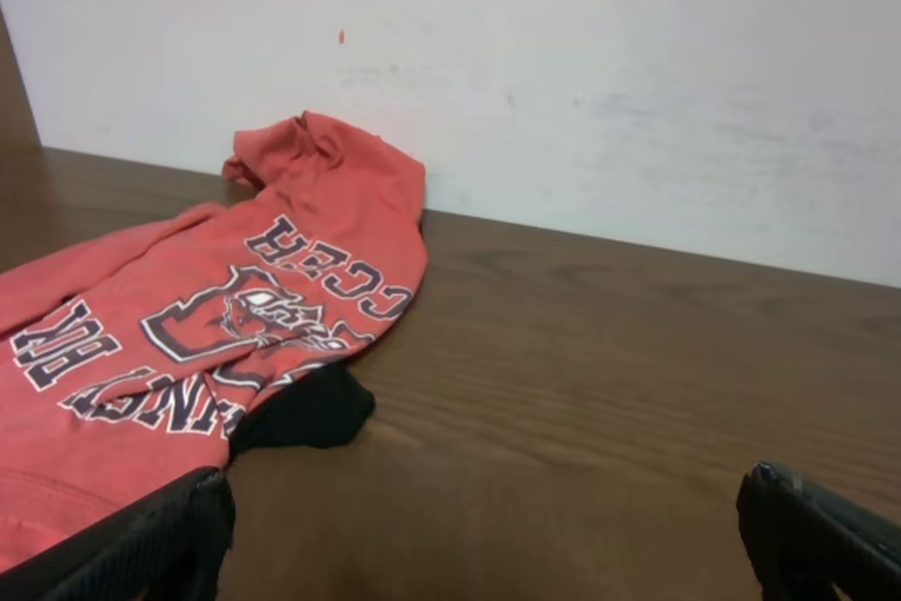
Is the red fabric @ (134, 339) beyond where the jaws end up after a 0.11 meters advance along their pointing direction? Write 1 for yes and 0 for no.
Answer: 1
Left or right: which way must the jaws travel to line up with the red fabric @ (134, 339)? Tell me briefly.
Answer: Horizontally, the red fabric @ (134, 339) is offset from the gripper to the left.
